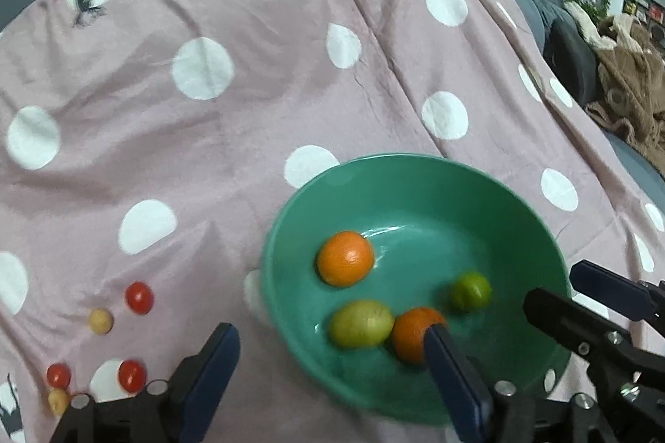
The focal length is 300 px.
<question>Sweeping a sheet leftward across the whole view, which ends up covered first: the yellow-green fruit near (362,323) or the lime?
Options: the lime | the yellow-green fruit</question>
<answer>the lime</answer>
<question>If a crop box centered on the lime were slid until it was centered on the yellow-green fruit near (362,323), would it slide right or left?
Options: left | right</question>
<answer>left</answer>
